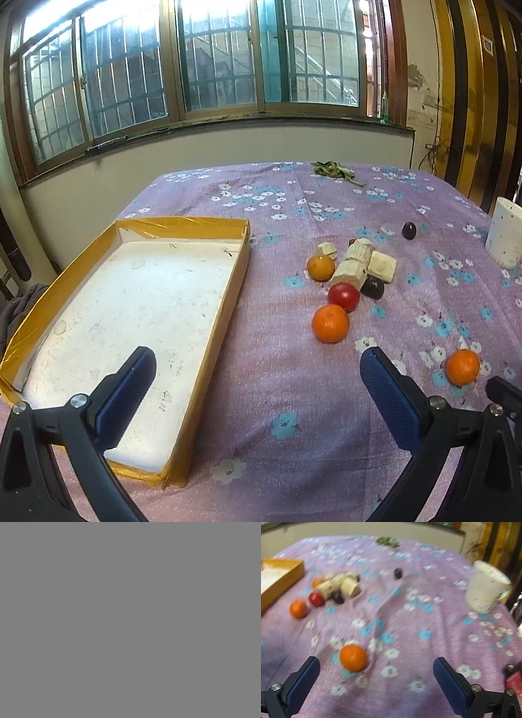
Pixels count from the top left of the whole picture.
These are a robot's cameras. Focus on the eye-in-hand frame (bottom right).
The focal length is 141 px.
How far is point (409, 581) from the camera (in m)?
0.337
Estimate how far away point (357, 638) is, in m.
0.208
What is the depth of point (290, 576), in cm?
29.3
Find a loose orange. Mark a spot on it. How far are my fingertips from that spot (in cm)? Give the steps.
Where the fingertips would meet: pixel (376, 656), depth ≈ 12.9 cm
Loose orange: pixel (353, 658), depth ≈ 15.8 cm
Forward = object depth - fingertip depth = 15.8 - 12.9 = 2.9 cm
Right of the fingertips ≈ -2.7 cm
Down from the fingertips ≈ 1.1 cm
Total distance = √(forward² + right² + down²) = √(2.9² + (-2.7)² + 1.1²) = 4.1 cm
